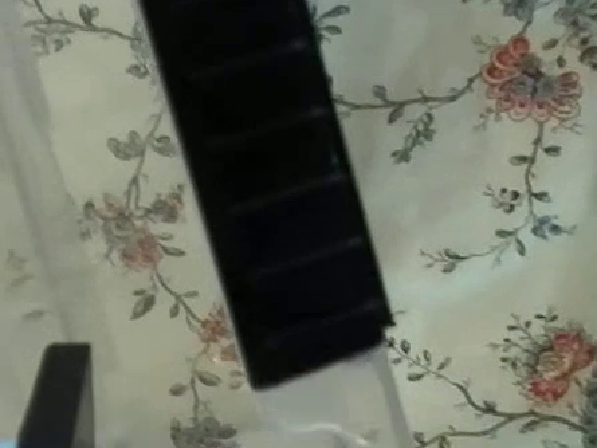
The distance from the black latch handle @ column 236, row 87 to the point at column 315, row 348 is 4.5 cm.
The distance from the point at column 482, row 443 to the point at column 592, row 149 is 13.4 cm.
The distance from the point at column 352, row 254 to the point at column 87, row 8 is 31.0 cm.
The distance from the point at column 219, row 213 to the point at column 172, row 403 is 31.6 cm.
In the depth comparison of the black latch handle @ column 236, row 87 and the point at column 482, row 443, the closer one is the black latch handle @ column 236, row 87.
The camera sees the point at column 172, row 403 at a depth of 45.9 cm.
